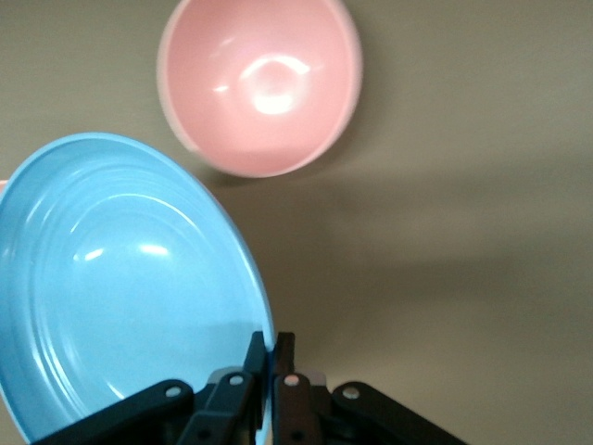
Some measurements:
the surface at (447, 62) camera range - 27 cm
camera-to-surface at (150, 56) distance - 30 cm
line length the surface at (240, 164) to the surface at (536, 50) - 23 cm
camera depth of the surface at (240, 164) - 26 cm
the surface at (95, 277) camera depth - 18 cm
measured depth of the surface at (56, 141) - 16 cm
